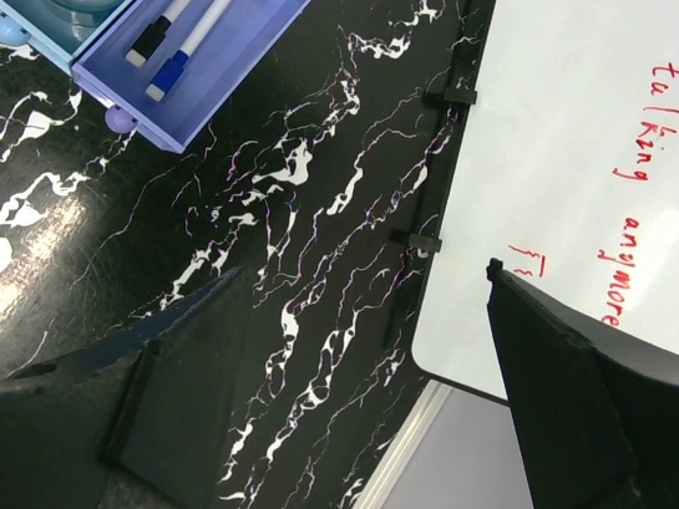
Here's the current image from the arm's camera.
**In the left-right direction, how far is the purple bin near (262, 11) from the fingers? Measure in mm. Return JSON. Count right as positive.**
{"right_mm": -85}

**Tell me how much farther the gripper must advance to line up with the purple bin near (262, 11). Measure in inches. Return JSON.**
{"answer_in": 11.5}

